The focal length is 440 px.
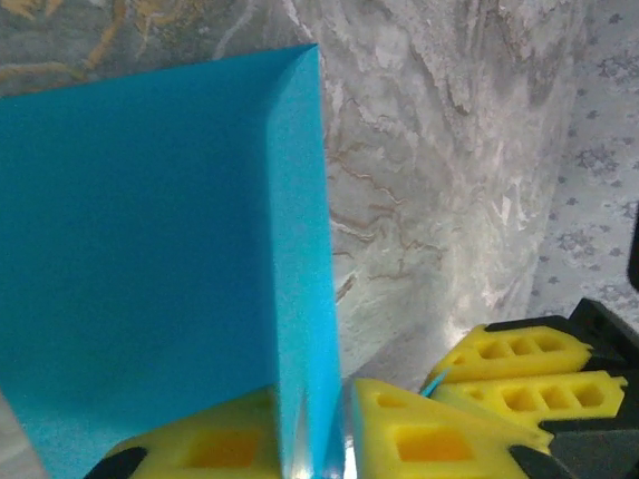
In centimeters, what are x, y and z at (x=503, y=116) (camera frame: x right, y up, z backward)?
(12.1, 8.1, -28.6)

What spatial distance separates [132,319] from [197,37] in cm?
6.1

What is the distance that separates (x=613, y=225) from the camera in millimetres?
549

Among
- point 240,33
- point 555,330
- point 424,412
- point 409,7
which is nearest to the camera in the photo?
point 424,412

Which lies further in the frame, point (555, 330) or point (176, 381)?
point (555, 330)

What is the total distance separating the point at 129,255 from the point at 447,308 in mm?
235

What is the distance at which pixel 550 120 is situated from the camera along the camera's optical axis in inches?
16.17

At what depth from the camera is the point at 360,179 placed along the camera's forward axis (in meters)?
0.16

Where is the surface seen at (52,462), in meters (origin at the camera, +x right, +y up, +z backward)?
(-0.054, -0.045, -0.087)

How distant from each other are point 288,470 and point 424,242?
172 mm

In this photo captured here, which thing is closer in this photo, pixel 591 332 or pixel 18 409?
pixel 18 409

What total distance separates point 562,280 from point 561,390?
51.1 cm

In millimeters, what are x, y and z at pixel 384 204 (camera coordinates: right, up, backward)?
(26, 14, -179)

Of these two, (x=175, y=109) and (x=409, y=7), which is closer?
(x=175, y=109)

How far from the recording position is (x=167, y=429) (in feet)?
0.23

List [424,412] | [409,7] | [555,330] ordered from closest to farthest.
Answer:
[424,412] → [409,7] → [555,330]

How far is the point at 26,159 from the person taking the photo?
2.74 inches

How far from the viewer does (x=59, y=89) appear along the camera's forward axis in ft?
0.24

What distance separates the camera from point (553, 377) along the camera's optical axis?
156 millimetres

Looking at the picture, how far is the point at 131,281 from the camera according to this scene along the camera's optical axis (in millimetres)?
88

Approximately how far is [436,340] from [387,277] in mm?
106

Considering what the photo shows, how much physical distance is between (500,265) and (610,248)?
0.27 m

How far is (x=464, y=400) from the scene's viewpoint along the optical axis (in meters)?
0.15
